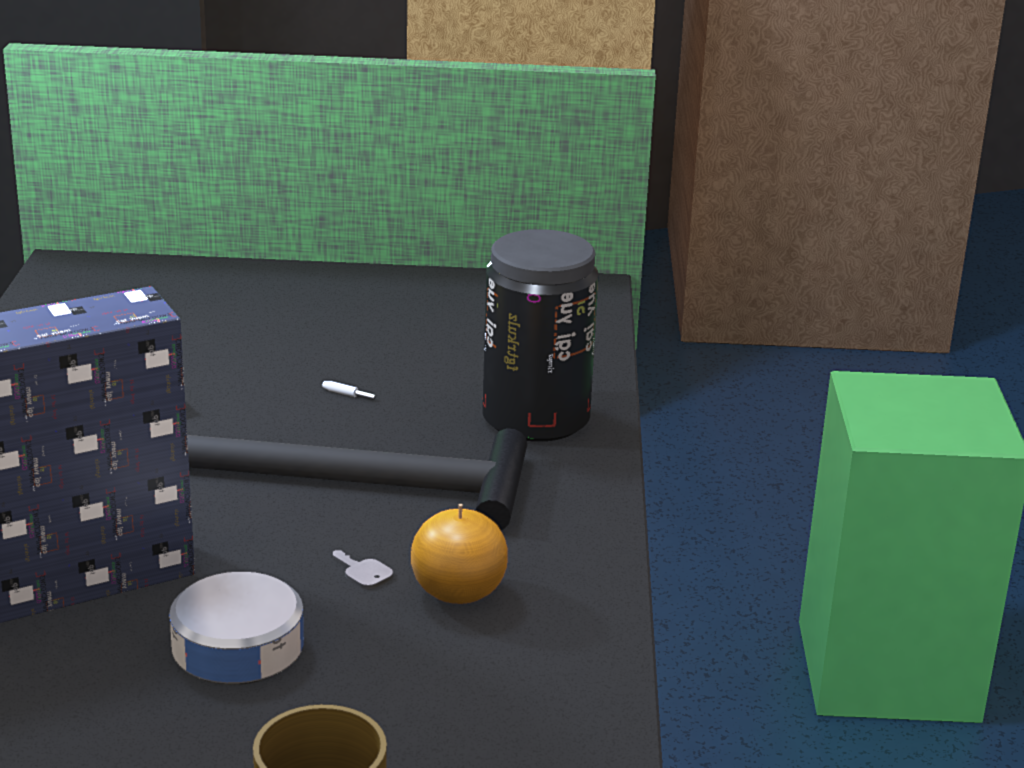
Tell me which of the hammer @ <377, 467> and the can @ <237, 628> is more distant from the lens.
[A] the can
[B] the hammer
B
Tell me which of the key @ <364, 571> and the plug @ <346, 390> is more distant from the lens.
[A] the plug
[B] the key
A
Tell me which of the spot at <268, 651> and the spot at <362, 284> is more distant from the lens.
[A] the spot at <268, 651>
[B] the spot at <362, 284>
B
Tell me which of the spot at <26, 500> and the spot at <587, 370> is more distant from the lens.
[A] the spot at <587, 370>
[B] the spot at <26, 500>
A
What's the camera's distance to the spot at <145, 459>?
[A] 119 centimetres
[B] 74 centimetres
A
